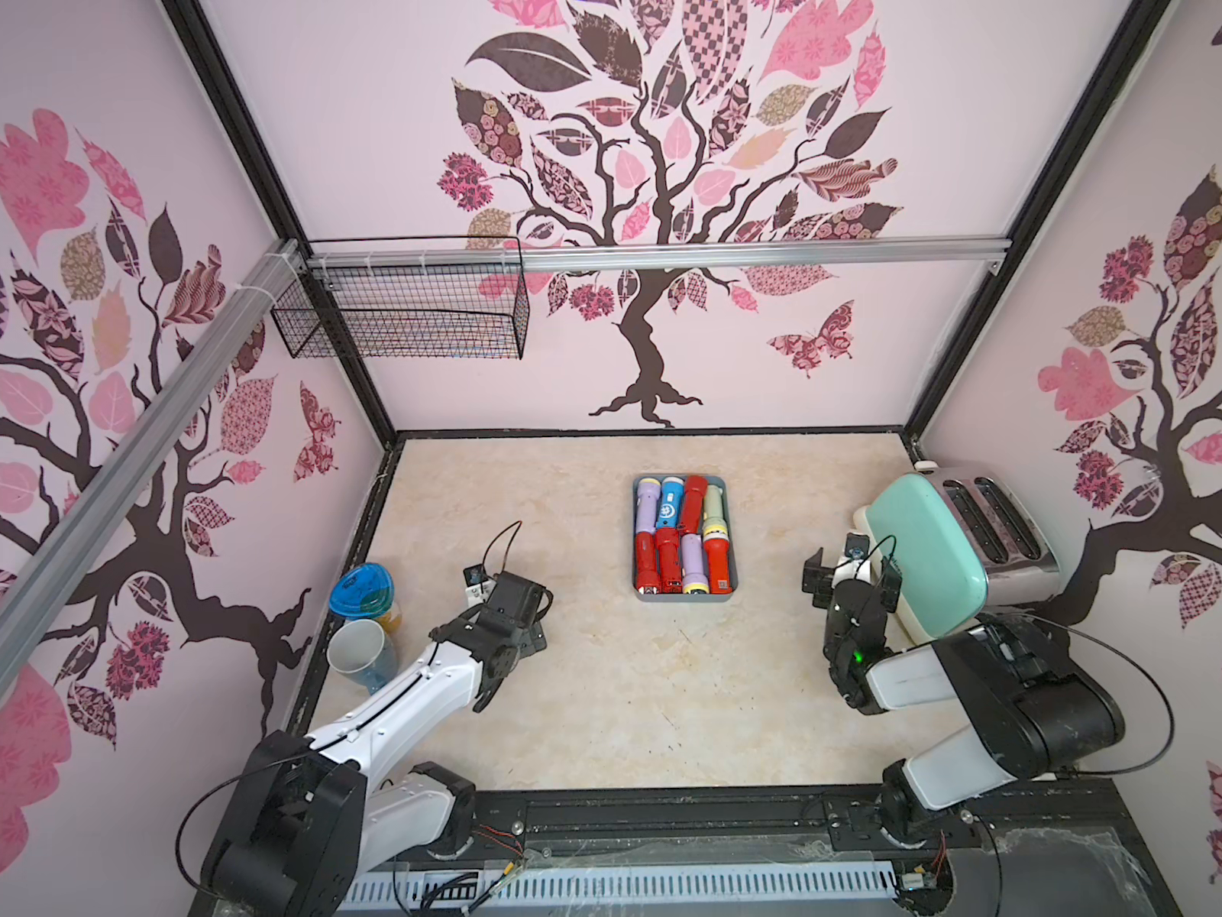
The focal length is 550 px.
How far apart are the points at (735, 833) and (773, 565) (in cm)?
44.4
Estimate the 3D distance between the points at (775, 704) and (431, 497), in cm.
75.6
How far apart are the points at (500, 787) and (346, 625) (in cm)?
33.2
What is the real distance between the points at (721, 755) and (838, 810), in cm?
16.9
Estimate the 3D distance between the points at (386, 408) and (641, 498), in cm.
60.5
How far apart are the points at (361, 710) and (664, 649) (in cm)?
52.6
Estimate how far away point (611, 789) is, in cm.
79.4
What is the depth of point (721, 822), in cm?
76.8
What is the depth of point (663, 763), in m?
0.809
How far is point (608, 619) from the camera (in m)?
0.955
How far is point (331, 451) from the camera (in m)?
1.059
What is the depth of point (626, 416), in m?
1.243
